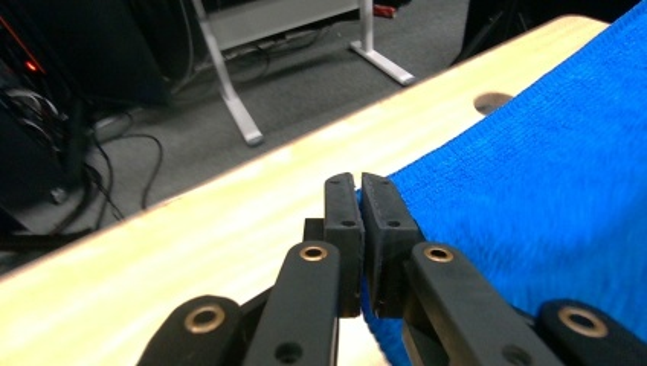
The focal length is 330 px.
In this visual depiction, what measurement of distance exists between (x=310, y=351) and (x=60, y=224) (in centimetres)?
141.6

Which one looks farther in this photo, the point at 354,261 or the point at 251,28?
the point at 251,28

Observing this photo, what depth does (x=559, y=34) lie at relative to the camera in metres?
0.446

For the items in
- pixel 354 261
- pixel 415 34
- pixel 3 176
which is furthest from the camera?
pixel 415 34

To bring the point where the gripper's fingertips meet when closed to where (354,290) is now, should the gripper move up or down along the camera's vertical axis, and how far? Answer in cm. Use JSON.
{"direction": "down", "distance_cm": 2.0}

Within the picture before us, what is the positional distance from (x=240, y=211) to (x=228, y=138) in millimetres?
1166

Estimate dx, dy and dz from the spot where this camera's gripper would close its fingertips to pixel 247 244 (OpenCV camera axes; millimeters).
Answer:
(-73, 44, 165)

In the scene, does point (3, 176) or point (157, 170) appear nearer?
point (3, 176)

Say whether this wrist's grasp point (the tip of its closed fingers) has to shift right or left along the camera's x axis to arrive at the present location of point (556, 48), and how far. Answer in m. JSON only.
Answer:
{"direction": "right", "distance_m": 0.291}

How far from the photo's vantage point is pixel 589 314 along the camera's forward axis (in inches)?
2.20

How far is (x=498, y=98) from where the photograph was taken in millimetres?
371

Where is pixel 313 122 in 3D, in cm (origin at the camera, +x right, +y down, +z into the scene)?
(-4.3, -25.7, 140.8)

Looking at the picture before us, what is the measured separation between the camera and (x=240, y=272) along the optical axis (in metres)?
0.262

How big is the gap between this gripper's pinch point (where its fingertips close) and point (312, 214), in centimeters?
18.1

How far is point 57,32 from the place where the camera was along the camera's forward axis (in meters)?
1.294

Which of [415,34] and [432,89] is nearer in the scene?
[432,89]

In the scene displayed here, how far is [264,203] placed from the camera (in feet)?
1.004

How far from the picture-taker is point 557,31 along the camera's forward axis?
453mm

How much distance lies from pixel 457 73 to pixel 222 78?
4.065ft

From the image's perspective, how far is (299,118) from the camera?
143.9cm

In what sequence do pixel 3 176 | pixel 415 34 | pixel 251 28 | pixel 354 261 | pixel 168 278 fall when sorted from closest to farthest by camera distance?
pixel 354 261, pixel 168 278, pixel 3 176, pixel 251 28, pixel 415 34

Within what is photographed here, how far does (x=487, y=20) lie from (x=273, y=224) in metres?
1.314

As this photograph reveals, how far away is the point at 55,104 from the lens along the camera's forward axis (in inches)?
53.52

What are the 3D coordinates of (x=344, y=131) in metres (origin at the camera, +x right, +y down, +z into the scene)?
(0.022, -0.056, 0.361)

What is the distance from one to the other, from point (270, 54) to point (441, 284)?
1.964 metres

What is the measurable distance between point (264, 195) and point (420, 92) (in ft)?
0.733

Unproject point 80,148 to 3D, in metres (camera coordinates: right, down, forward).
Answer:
(-0.971, -0.139, 1.310)
